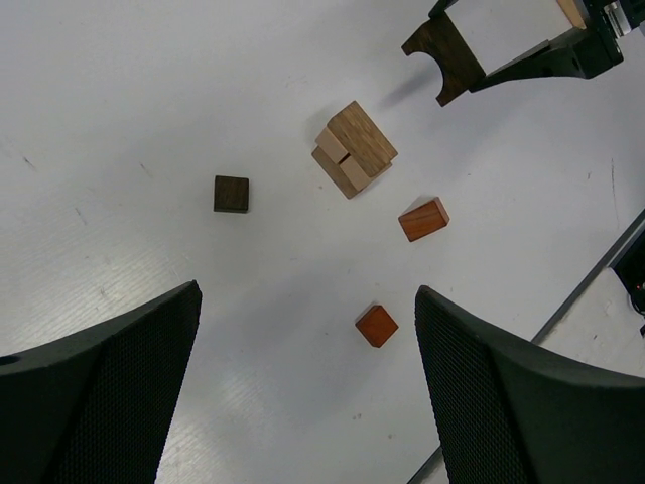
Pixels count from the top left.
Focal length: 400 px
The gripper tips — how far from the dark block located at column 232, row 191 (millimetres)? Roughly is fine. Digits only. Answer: 226
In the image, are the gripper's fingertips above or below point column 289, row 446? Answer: above
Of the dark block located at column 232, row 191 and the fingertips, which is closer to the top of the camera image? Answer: the dark block located at column 232, row 191
